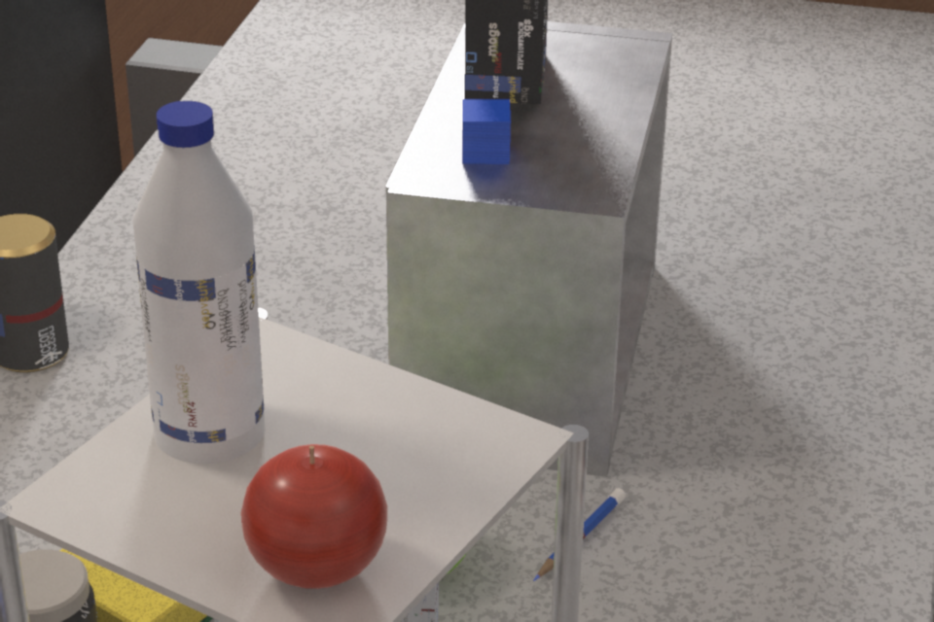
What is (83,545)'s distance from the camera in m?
1.057

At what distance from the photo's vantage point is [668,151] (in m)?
1.975

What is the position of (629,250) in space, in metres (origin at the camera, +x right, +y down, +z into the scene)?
(0.149, -0.056, 1.760)

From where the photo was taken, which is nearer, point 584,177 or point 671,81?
point 584,177

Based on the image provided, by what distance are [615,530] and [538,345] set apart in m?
0.153

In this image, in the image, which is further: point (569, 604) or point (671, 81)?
point (671, 81)

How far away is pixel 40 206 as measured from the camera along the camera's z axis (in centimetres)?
242.6

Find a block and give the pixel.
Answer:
(485, 131)

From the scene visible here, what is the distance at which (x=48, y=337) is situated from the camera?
5.310ft

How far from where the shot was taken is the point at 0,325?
160.4cm

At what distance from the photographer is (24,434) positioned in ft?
5.115

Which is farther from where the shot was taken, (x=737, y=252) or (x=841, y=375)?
(x=737, y=252)

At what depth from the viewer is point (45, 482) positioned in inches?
43.44

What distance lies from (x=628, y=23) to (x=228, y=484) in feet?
4.113

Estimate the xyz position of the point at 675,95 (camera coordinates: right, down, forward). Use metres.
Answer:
(0.226, -0.233, 2.081)

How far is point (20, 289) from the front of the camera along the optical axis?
158.2cm

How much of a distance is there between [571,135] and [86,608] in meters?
0.523

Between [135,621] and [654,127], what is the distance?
65.5 cm
